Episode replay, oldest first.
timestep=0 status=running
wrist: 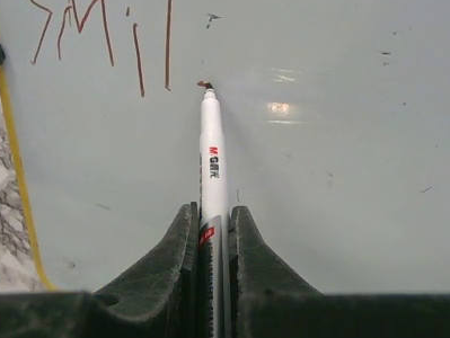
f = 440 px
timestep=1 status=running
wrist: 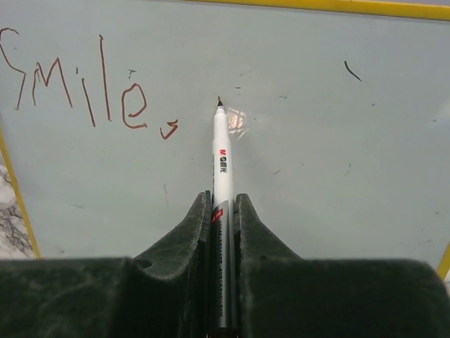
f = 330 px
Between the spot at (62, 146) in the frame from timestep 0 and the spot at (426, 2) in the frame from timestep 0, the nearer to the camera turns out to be the spot at (426, 2) in the frame from timestep 0.
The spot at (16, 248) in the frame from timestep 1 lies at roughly 15.8 inches from the camera.
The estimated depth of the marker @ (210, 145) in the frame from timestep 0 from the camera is 6.4 inches.
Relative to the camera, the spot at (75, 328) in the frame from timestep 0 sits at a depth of 1.5 inches.
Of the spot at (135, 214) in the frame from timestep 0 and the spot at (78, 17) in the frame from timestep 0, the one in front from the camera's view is the spot at (78, 17) in the frame from timestep 0.
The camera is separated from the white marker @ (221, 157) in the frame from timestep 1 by 6.2 inches.
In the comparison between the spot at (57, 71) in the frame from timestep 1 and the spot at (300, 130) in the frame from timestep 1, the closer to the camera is the spot at (300, 130) in the frame from timestep 1.
